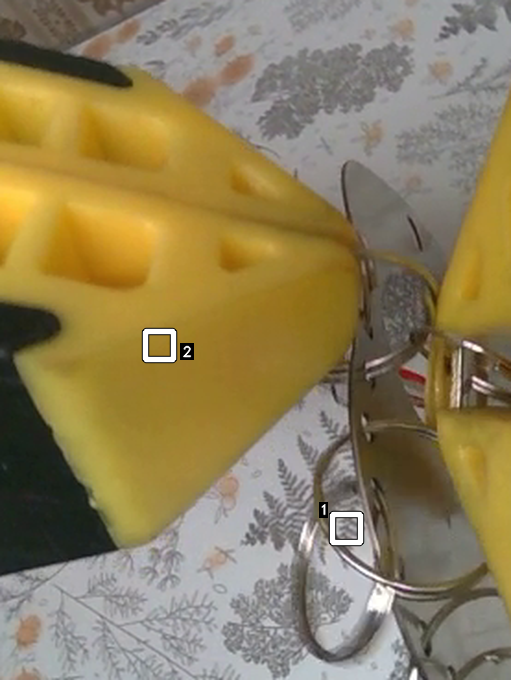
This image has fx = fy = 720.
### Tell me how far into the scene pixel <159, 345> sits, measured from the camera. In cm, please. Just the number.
6.6

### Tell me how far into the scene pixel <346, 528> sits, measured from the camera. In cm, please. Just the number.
39.0

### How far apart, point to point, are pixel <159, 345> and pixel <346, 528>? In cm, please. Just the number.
34.5

